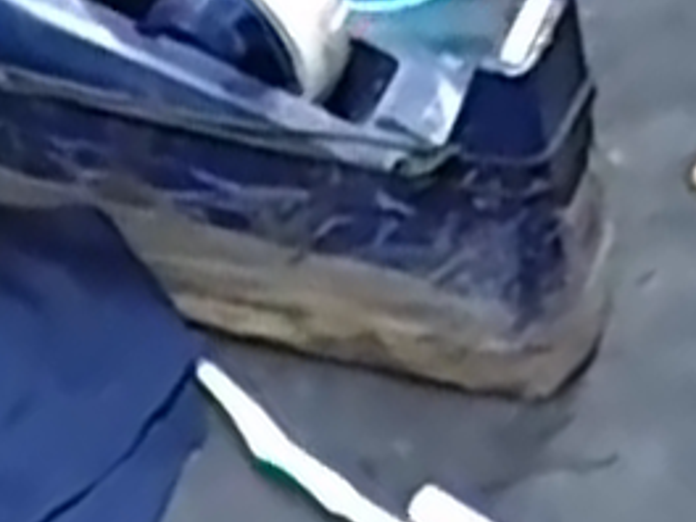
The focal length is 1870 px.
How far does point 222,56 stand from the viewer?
529mm

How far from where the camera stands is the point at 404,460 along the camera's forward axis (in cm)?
54.2

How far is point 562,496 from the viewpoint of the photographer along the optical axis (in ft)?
1.775

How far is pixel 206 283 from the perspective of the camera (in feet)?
1.845

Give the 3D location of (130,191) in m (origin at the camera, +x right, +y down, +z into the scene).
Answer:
(-0.064, -0.021, 0.550)

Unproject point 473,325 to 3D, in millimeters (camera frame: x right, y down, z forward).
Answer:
(36, 19, 545)

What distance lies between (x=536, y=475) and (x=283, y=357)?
0.276ft

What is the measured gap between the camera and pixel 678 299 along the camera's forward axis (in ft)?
1.929

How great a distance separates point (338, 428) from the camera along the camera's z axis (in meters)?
0.549

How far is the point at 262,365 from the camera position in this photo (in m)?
0.565

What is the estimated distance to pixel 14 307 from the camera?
0.574 m

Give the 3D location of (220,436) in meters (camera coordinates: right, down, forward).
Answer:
(-0.038, 0.052, 0.555)

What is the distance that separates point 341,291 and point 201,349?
0.047 metres

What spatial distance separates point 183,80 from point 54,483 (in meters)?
0.121

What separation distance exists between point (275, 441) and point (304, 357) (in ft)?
0.120

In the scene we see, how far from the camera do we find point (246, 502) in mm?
536

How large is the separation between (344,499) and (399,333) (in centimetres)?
5.6
